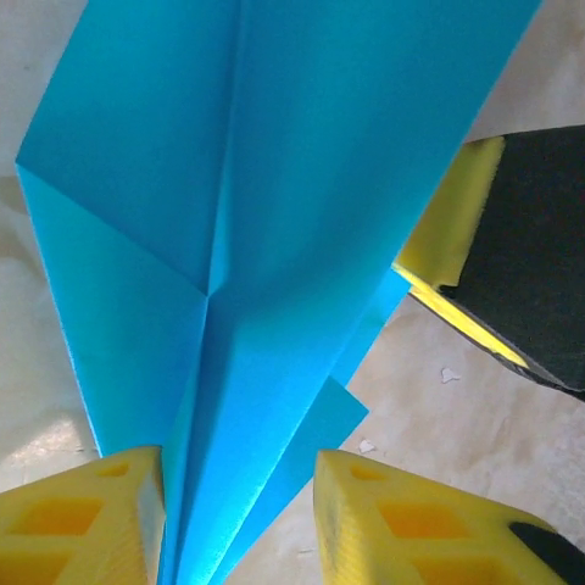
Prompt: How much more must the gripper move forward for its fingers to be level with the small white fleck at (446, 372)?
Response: 9.6 centimeters in the pointing direction.

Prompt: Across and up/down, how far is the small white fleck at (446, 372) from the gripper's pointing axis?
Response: Move 8.6 centimeters right and 4.3 centimeters down.

